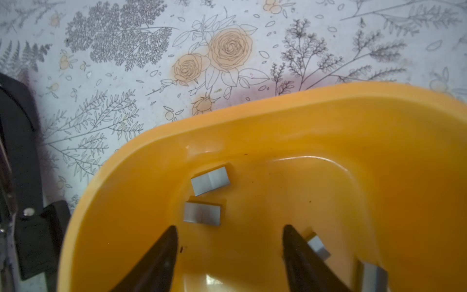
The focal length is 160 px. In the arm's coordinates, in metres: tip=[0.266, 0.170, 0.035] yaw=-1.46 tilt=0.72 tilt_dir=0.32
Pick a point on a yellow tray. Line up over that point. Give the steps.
Yellow tray: pixel (344, 161)
Where the gripper would land: (234, 226)
Offset right in the image ≈ 0.074 m
Offset up in the image ≈ 0.040 m
Image right, in the arm's axes = (cos(yaw), sin(yaw)) = (cos(-1.46), sin(-1.46)) = (0.111, -0.994)
Image up, in the arm's axes = (-sin(yaw), cos(yaw)) = (0.994, 0.111)
Move = offset right * image right + offset up * image up = 0.074 * (0.111, -0.994) + 0.040 * (0.994, 0.111) = (0.048, -0.069) m
Target = tip + move = (0.266, 0.170) + (0.048, -0.069) = (0.314, 0.101) m
Length of the move = sqrt(0.048^2 + (-0.069)^2) = 0.084 m
Lined up already (within 0.02 m)? 0.084 >= 0.02, so no
